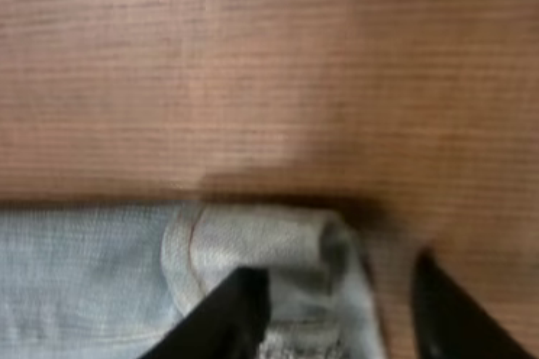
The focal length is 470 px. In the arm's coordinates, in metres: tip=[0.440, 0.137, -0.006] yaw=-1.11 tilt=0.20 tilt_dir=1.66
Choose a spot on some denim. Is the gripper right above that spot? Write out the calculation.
Denim: pixel (28, 291)
Spot straight below the gripper: (339, 283)
Error right in the picture ≈ -0.075 m
Error up in the picture ≈ -0.013 m
Picture right, in the arm's axes = (cos(yaw), sin(yaw)) = (cos(-1.11), sin(-1.11)) = (0.445, -0.896)
Picture up, in the arm's axes = (-sin(yaw), cos(yaw)) = (0.896, 0.445)
Move = error right · picture right + error up · picture up = -0.075 · (0.445, -0.896) + (-0.013) · (0.896, 0.445) = (-0.045, 0.061) m
Target = tip + move = (0.440, 0.137) + (-0.045, 0.061) = (0.395, 0.198) m
Length of the move = √((-0.045)² + 0.061²) = 0.076 m
Lined up (within 0.02 m)? 0.076 ≥ 0.02, so no
